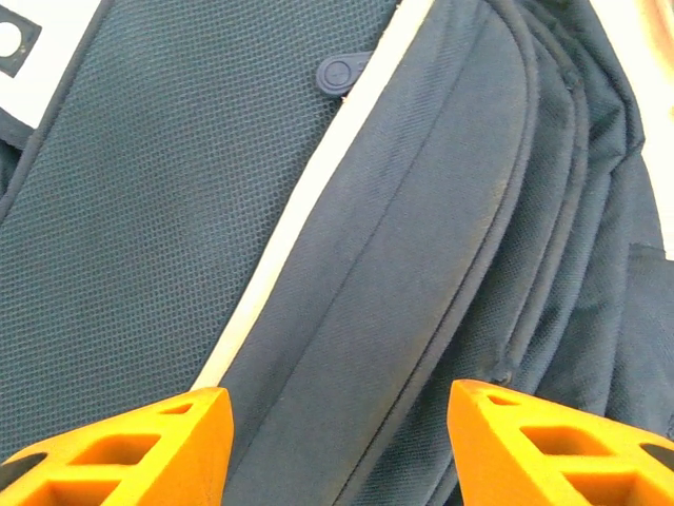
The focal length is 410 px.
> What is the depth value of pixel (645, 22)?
The camera is 18.6 centimetres from pixel (645, 22).
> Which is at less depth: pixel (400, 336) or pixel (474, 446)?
Pixel (474, 446) is closer.
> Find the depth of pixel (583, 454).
6.7 centimetres, roughly.
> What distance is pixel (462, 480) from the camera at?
Depth: 8.5 centimetres.
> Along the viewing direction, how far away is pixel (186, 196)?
12.0 centimetres from the camera.
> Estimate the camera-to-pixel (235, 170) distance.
Looks like 11.8 centimetres.
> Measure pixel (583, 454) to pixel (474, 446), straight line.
Best guess: 1.8 centimetres.
